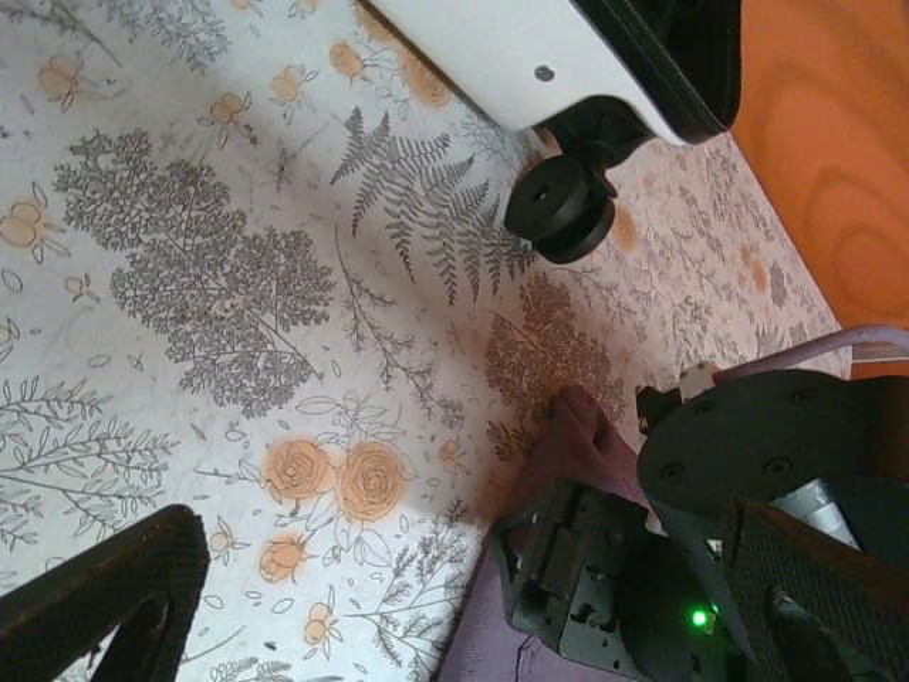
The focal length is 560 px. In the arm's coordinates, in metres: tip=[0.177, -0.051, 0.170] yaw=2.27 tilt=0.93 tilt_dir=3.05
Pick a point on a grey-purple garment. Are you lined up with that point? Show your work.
Grey-purple garment: pixel (578, 446)
Spot straight below the gripper: (169, 469)
Error right in the image ≈ 0.222 m
Error up in the image ≈ 0.001 m
Image right, in the arm's axes = (cos(yaw), sin(yaw)) = (cos(2.27), sin(2.27)) = (-0.644, 0.765)
Image up, in the arm's axes = (-sin(yaw), cos(yaw)) = (-0.765, -0.644)
Move = error right × image right + error up × image up = 0.222 × (-0.644, 0.765) + 0.001 × (-0.765, -0.644) = (-0.144, 0.169) m
Target = tip + move = (0.177, -0.051) + (-0.144, 0.169) = (0.033, 0.118) m
Distance to move = √((-0.144)² + 0.169²) = 0.222 m
Lined up (within 0.02 m)? 0.222 ≥ 0.02, so no
